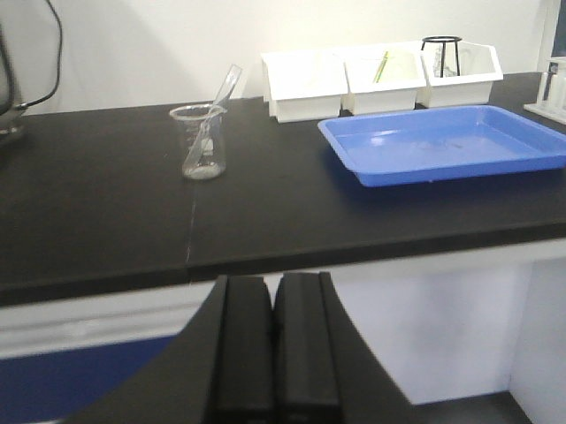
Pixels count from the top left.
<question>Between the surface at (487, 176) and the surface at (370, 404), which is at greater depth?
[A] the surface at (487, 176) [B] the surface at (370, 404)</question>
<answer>[A]</answer>
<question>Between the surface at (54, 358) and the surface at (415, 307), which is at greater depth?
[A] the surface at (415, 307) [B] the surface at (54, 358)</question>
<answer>[A]</answer>
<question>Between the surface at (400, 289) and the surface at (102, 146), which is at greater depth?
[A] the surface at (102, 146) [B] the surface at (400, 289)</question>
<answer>[B]</answer>
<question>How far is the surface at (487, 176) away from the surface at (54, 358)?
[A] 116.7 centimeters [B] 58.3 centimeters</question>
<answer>[B]</answer>
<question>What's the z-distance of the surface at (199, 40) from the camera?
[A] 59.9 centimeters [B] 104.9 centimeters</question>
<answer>[B]</answer>
